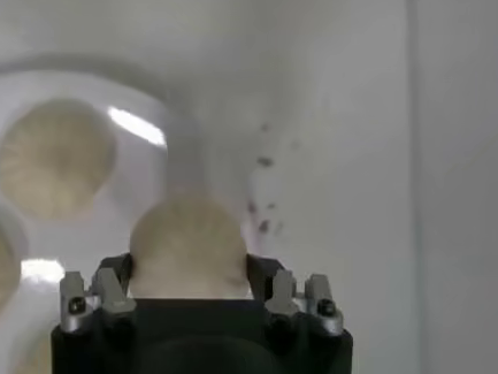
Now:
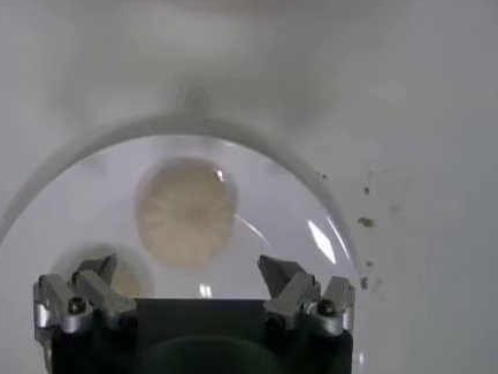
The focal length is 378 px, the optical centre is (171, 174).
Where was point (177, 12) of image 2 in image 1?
out of view
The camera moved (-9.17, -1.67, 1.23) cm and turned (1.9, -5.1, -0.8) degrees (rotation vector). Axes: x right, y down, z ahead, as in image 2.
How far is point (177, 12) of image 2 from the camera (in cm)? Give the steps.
In image 1: out of view, so can't triangulate
Depth ≈ 34.3 cm
